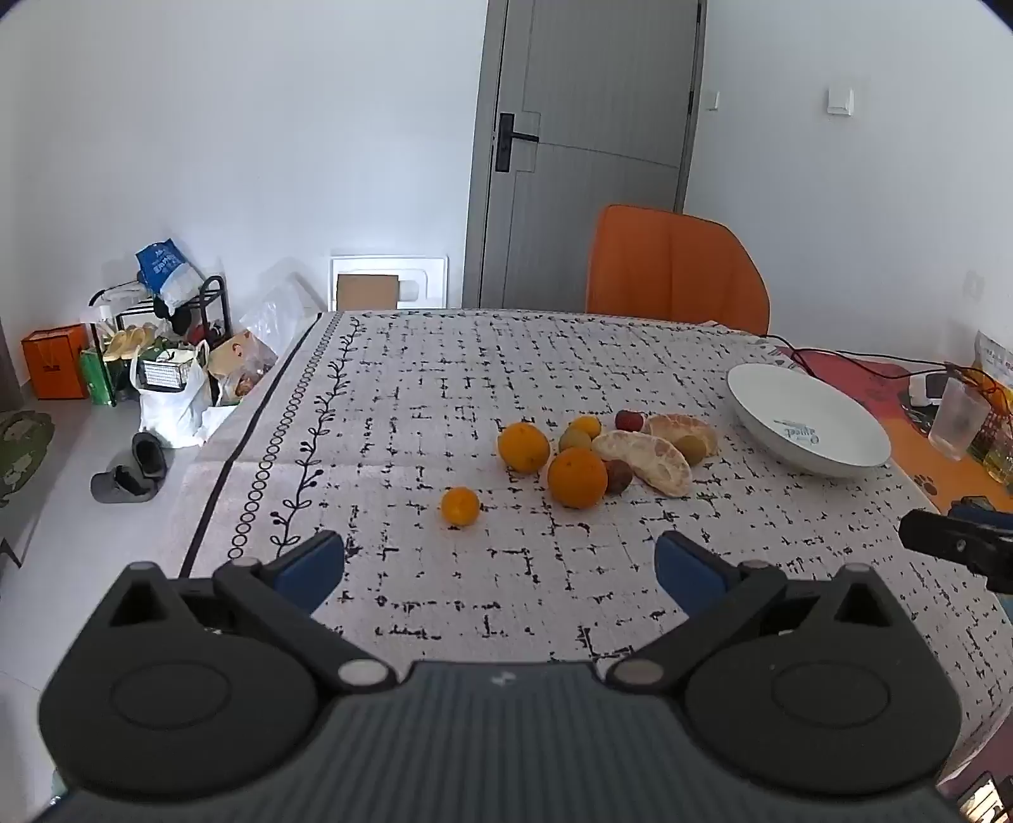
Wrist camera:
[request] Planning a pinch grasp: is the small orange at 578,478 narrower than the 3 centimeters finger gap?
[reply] No
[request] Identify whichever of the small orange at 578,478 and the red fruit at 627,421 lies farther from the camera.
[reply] The red fruit
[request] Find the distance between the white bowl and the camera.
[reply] Approximately 46.2 centimeters
